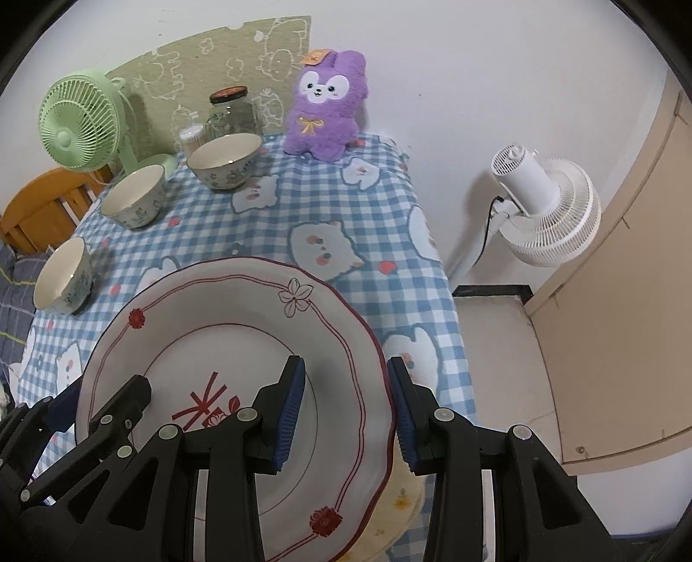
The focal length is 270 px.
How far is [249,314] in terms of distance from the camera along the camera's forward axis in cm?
14.5

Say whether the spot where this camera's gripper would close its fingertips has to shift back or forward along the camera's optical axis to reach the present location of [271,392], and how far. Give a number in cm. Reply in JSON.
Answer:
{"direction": "back", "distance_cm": 4.0}

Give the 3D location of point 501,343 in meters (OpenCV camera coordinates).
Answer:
(0.722, 0.211, 1.059)

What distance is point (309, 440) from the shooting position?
0.114 m

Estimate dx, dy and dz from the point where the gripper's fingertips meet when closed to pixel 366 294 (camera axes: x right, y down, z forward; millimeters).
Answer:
(22, -39, 160)

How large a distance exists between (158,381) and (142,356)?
19 millimetres

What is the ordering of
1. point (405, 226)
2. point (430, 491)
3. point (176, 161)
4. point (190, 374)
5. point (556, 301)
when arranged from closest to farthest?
point (190, 374) < point (430, 491) < point (405, 226) < point (176, 161) < point (556, 301)

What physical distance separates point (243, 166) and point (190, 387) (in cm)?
32.1

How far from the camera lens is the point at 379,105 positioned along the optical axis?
1.474ft

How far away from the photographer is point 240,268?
144mm

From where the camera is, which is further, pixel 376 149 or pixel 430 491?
pixel 376 149

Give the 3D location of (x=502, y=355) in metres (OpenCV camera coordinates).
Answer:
(0.712, 0.261, 1.028)

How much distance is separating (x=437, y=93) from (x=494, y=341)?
102.7 centimetres

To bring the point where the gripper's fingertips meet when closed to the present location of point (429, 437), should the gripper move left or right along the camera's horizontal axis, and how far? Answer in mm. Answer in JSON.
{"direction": "right", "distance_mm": 25}

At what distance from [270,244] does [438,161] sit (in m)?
0.494

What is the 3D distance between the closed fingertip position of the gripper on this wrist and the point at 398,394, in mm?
40

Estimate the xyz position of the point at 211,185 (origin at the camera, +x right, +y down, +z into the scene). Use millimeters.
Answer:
(-204, -171, 347)

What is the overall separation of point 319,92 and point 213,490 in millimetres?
492

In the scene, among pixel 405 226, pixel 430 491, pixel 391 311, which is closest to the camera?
pixel 430 491

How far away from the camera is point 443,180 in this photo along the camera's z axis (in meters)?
0.621

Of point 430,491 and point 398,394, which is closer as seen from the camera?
point 398,394

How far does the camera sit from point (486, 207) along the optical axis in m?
0.700

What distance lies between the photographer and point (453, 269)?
3.153 feet

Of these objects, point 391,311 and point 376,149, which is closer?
point 391,311

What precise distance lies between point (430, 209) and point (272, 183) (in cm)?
48.8

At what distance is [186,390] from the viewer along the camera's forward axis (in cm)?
12.6

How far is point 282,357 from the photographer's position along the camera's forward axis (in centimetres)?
13.7
